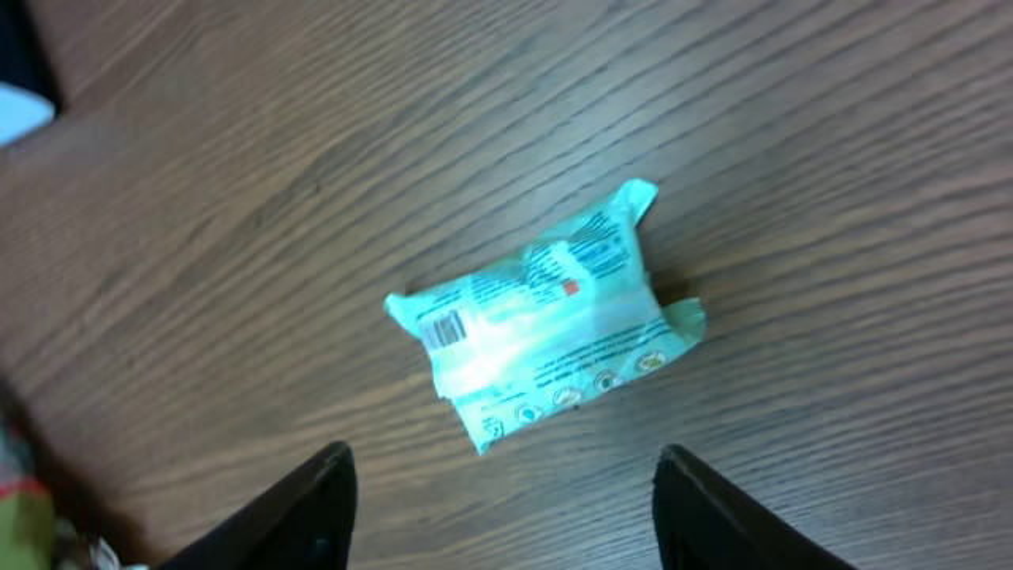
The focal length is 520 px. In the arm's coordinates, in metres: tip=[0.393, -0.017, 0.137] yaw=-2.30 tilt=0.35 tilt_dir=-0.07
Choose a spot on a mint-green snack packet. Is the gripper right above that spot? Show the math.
Mint-green snack packet: at (543, 330)
Where the gripper would land: (564, 329)
Error right in the image ≈ -0.009 m
Error up in the image ≈ -0.001 m
Image right, in the arm's axes = (cos(yaw), sin(yaw)) = (cos(-2.30), sin(-2.30)) = (-0.666, -0.746)
Image up, in the arm's axes = (-sin(yaw), cos(yaw)) = (0.746, -0.666)
Move = error right × image right + error up × image up = -0.009 × (-0.666, -0.746) + (-0.001) × (0.746, -0.666) = (0.005, 0.007) m
New position = tip + move = (0.393, -0.017) + (0.005, 0.007) = (0.398, -0.010) m
Length of the move = √(0.005² + 0.007²) = 0.009 m
Lined up (within 0.02 m)? 0.009 < 0.02, so yes
